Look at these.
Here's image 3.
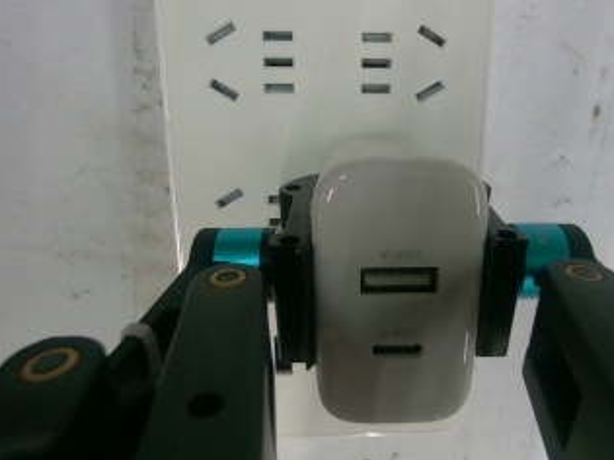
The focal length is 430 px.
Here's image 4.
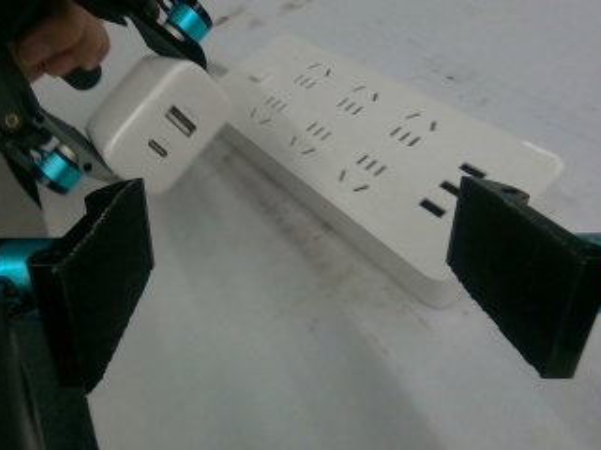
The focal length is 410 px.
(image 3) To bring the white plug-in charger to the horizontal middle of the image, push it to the left.
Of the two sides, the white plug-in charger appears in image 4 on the left.
